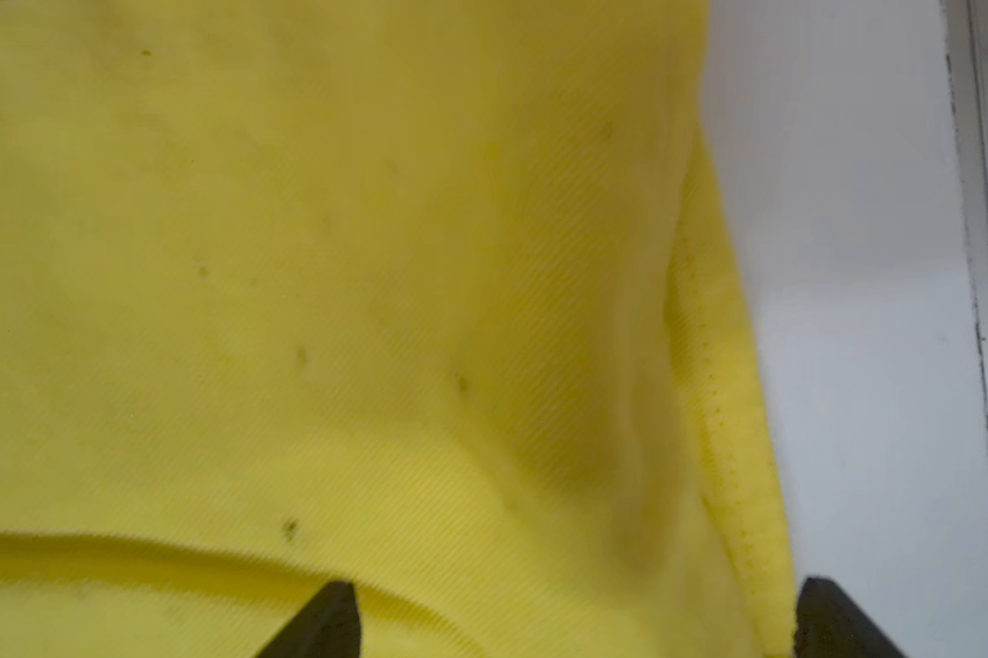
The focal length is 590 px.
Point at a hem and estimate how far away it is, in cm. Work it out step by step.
Position in the image: (729, 404)
Edge pixels: (697, 448), (770, 435)
Size in pixels = sqrt((770 - 697)**2 + (448 - 435)**2) = 74 px
True size ~ 1.9 cm
Depth = focal length * true size / size in pixels = 590 * 1.9 / 74 = 15.1 cm
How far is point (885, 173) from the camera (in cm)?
15.1
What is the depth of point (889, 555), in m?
0.168
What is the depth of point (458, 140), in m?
0.118
